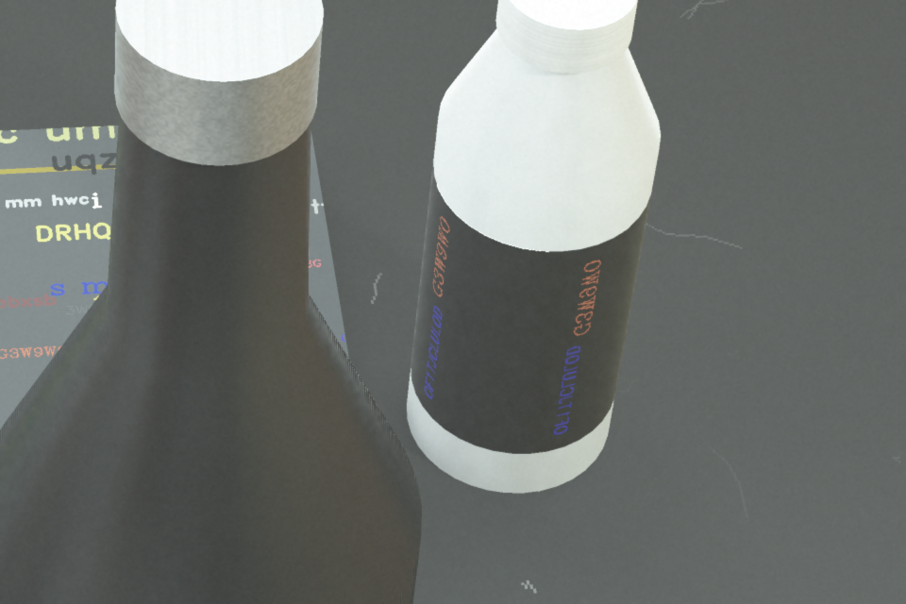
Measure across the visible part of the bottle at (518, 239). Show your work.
Physical size: about 5.0 cm
Edge pixels: (426, 229), (640, 254)
Apparent size = sqrt((640 - 426)^2 + (254 - 229)^2) = 215 px
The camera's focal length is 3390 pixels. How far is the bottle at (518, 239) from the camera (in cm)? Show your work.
Depth = focal length * physical size / apparent size = 3390 * 5.0 / 215 = 78.8 cm
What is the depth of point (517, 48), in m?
0.734
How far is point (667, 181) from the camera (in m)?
0.899
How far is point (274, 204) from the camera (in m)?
0.504
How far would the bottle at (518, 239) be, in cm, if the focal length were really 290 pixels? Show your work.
Depth = focal length * physical size / apparent size = 290 * 5.0 / 215 = 6.7 cm
